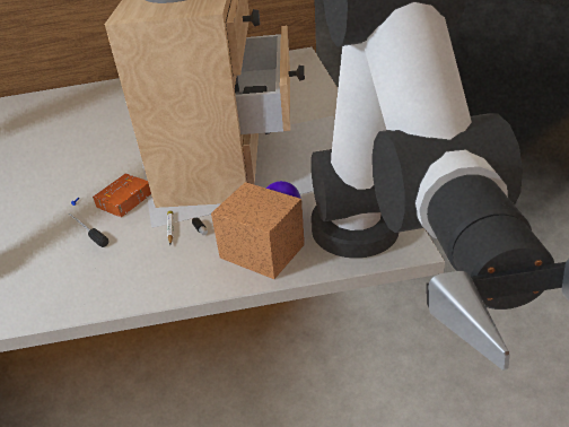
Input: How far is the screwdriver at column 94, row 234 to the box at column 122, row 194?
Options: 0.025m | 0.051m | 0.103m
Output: 0.103m
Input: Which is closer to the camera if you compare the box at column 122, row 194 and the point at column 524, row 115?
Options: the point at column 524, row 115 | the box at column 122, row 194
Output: the box at column 122, row 194
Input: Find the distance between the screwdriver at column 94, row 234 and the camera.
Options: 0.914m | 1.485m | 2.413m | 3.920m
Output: 0.914m
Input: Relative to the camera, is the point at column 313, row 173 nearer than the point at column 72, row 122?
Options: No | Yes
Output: Yes
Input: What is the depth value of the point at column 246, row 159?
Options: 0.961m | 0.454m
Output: 0.961m
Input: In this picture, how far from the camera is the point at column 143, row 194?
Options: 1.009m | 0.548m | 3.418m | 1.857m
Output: 1.009m
